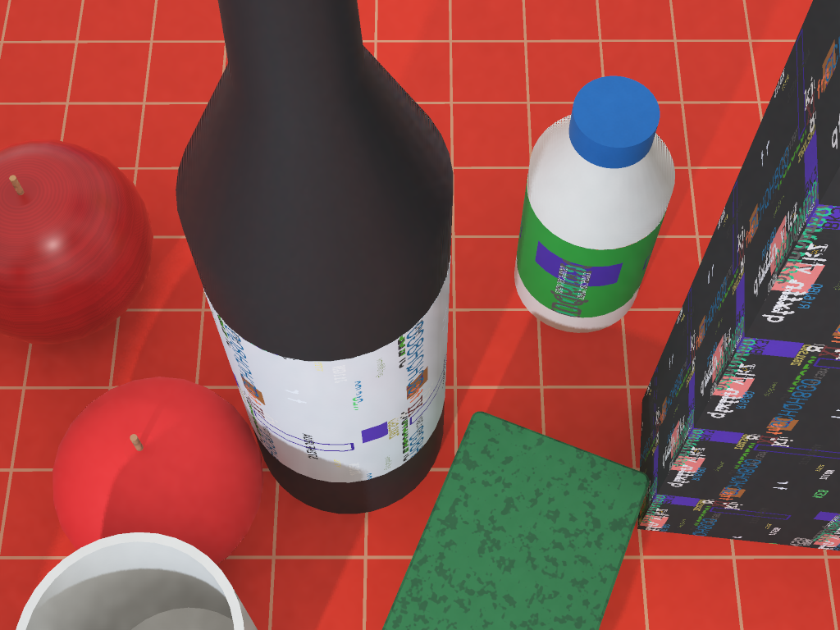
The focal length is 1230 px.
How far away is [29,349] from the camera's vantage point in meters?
0.52

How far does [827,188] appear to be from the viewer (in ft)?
0.84

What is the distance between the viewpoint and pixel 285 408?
39.3cm

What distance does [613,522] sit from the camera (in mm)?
446

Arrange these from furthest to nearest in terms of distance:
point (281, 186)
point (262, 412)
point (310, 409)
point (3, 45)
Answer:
point (3, 45) > point (262, 412) > point (310, 409) > point (281, 186)

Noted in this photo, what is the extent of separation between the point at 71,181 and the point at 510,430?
192 millimetres

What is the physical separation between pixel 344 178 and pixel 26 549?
0.26 metres

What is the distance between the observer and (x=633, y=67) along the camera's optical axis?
582mm

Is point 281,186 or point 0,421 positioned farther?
point 0,421

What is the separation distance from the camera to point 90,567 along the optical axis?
0.39 m

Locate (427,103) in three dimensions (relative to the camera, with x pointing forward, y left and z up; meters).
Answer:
(0.573, -0.004, 0.099)

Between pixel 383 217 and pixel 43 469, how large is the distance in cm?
25.0

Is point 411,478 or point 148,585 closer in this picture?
point 148,585

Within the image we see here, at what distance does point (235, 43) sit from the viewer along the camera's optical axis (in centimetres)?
26.7

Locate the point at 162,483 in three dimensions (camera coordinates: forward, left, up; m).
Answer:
(0.421, 0.088, -0.058)

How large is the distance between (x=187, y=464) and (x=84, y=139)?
0.21 metres

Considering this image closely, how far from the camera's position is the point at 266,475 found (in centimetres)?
49.4
